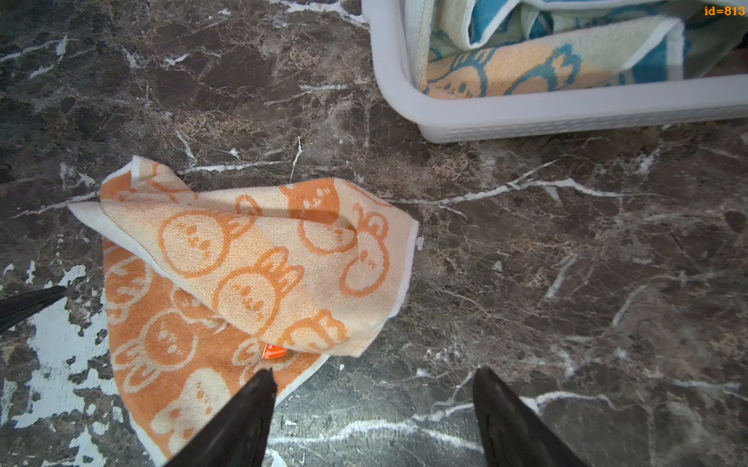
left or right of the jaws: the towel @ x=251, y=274 left
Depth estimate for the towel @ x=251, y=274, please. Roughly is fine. 0.20 m
